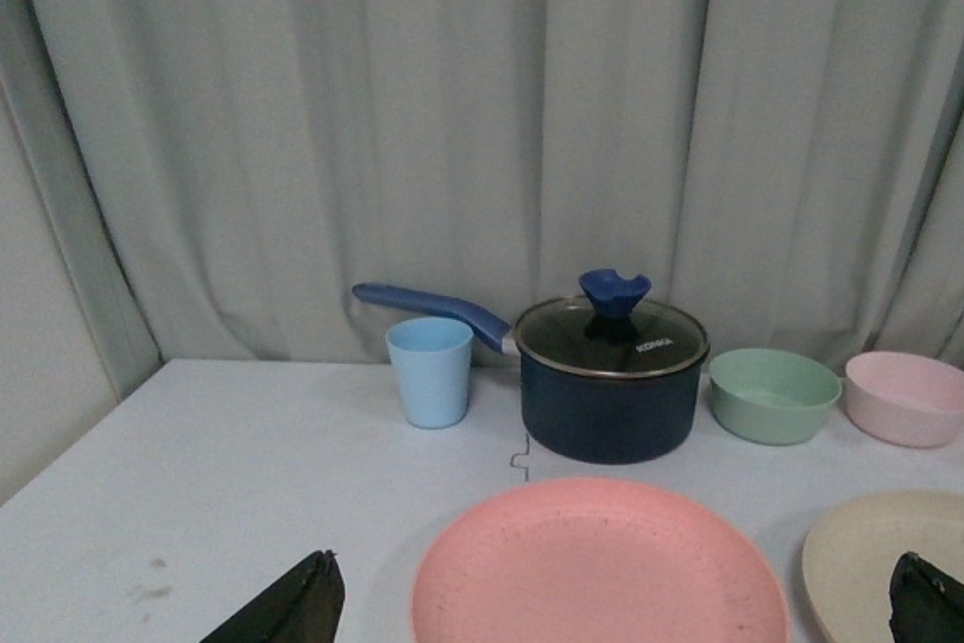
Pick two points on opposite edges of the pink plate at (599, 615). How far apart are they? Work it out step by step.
Actual size ≈ 21.9 cm
Opposite edges: (413, 624), (787, 624)
Apparent size = 787 − 413 = 374 px
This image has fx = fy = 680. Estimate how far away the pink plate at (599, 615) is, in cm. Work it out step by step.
Depth = focal length × actual size / apparent size = 680 × 21.9 / 374 = 39.8 cm
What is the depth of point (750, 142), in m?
0.563
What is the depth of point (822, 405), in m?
0.581
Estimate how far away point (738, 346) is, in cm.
69.1
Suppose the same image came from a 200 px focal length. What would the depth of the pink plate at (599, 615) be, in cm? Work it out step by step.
Depth = focal length × actual size / apparent size = 200 × 21.9 / 374 = 11.7 cm
